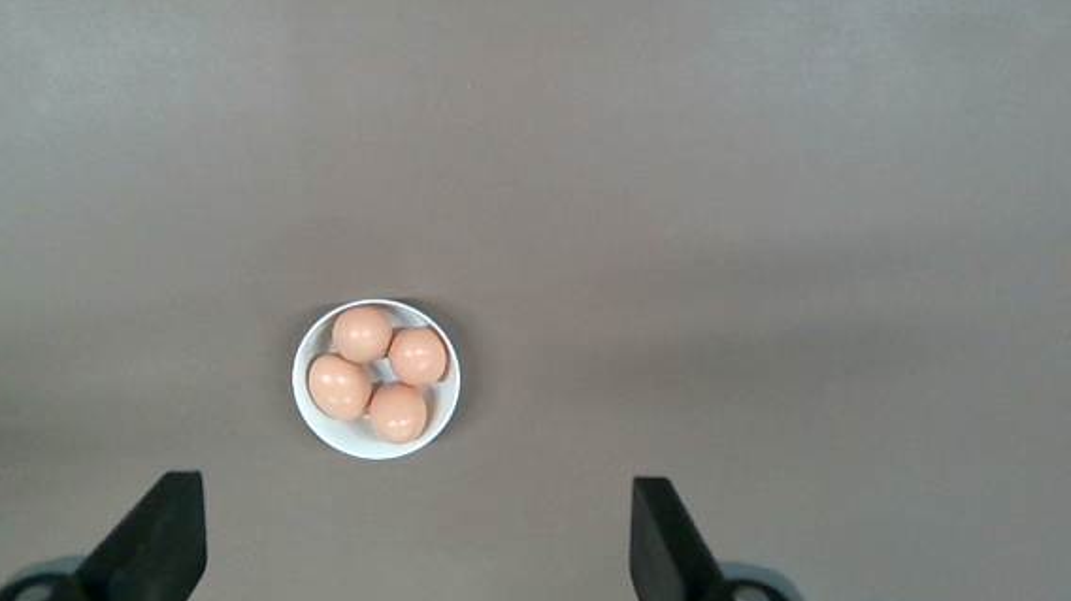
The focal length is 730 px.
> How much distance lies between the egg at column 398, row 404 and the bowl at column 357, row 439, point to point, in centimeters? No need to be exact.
5 cm
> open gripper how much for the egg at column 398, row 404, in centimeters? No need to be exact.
4 cm
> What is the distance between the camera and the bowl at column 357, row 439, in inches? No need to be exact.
21 in
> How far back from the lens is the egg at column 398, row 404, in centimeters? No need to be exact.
52 cm
